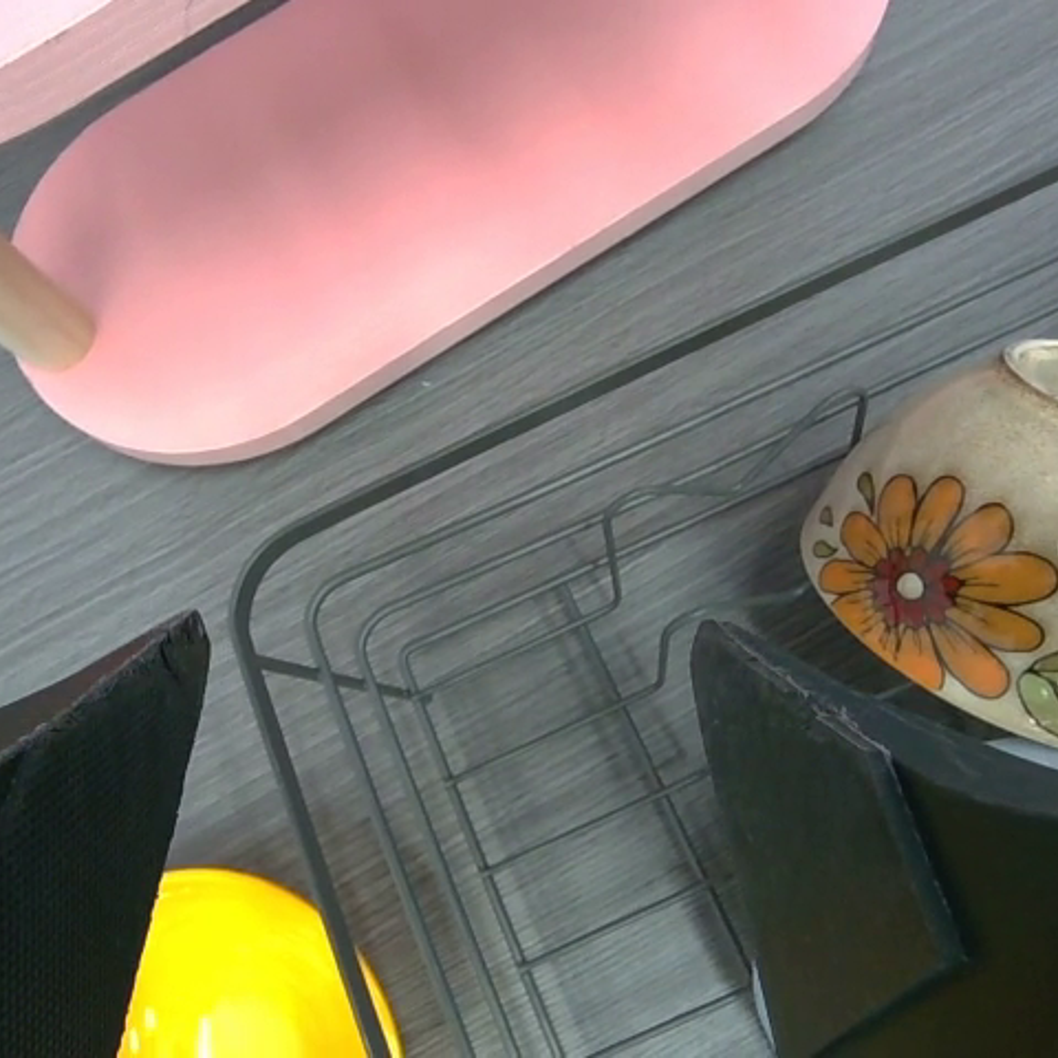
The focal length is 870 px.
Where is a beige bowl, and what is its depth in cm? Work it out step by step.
Location: (992, 541)
Edge pixels: (990, 362), (990, 721)
Apparent size = 721 - 362 = 359 px
Actual size ≈ 8.5 cm
Depth = focal length × actual size / apparent size = 870 × 8.5 / 359 = 20.6 cm
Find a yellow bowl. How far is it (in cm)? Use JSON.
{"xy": [239, 975], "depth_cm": 28.3}
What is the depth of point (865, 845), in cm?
8.8
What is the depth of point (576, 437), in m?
0.329
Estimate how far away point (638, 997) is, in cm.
27.3
